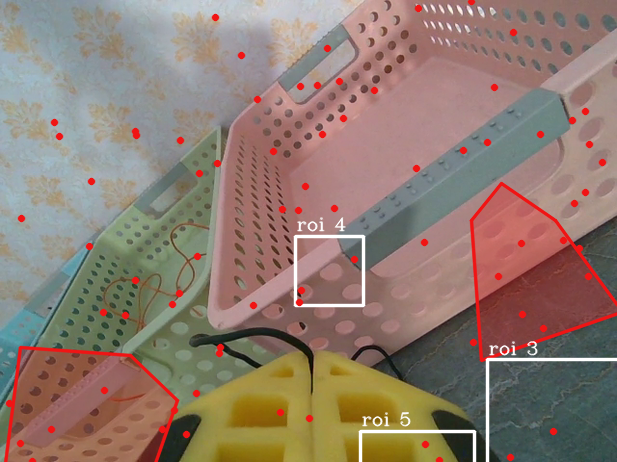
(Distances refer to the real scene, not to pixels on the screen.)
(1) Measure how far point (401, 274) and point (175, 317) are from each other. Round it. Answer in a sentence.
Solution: It's about 4 inches.
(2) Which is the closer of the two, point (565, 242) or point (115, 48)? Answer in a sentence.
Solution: Point (565, 242) is nearer.
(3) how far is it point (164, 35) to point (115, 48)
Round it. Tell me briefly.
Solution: Around 2 inches, point to point.
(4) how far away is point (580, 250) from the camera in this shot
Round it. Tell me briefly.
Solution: About 6 inches.
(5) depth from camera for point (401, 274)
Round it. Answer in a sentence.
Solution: It's about 6 inches away.
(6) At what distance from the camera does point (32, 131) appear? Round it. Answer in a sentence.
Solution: That's 17 inches.
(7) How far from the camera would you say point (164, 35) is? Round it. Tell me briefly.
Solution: Looks like 14 inches.
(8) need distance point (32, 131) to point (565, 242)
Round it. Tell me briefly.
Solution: Estimated: 20 inches.
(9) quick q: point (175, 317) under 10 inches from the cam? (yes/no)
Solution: Yes.
